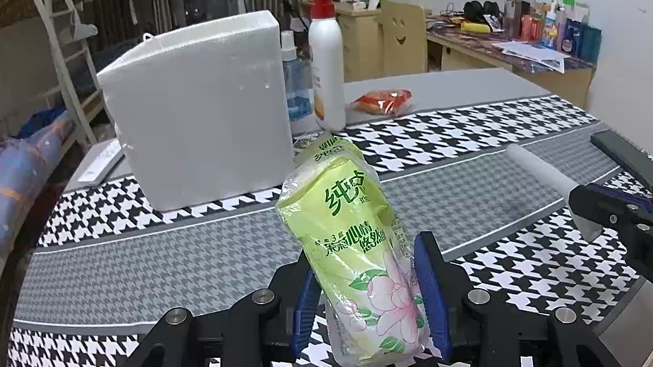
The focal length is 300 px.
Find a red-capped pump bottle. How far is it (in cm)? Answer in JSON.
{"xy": [326, 68], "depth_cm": 34.8}
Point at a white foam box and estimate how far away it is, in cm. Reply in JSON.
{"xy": [198, 107], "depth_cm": 22.4}
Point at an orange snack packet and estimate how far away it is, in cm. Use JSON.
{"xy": [382, 99], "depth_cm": 43.1}
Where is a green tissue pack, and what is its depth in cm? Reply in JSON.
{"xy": [355, 247], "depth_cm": 9.3}
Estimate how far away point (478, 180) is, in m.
0.31
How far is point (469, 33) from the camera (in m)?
1.06
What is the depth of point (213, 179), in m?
0.27
